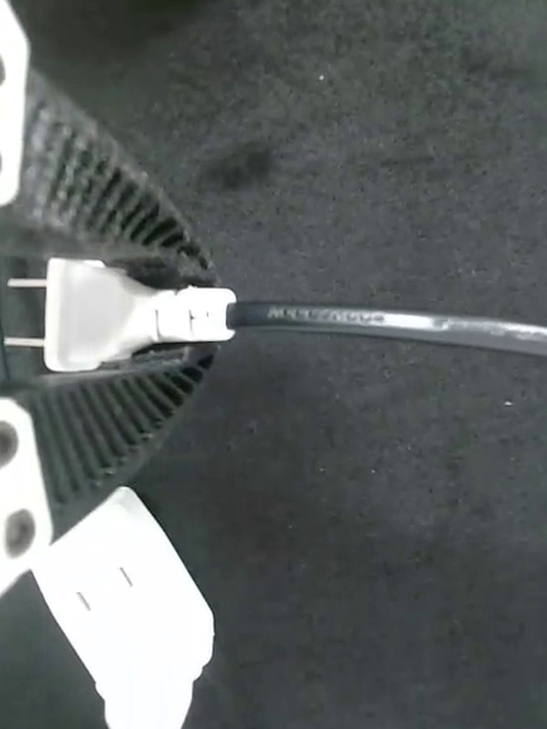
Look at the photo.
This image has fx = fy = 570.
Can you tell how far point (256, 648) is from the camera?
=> Approx. 159 millimetres
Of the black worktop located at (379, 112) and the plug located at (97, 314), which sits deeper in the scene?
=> The black worktop
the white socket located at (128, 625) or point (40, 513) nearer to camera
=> Point (40, 513)
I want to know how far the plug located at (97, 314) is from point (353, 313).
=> Approx. 53 millimetres
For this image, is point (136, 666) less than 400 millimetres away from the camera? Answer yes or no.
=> Yes
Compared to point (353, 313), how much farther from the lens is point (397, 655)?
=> Approx. 52 millimetres
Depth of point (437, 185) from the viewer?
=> Approx. 161 millimetres
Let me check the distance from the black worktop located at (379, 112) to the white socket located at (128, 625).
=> Approx. 156 millimetres
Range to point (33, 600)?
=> Approx. 156 millimetres
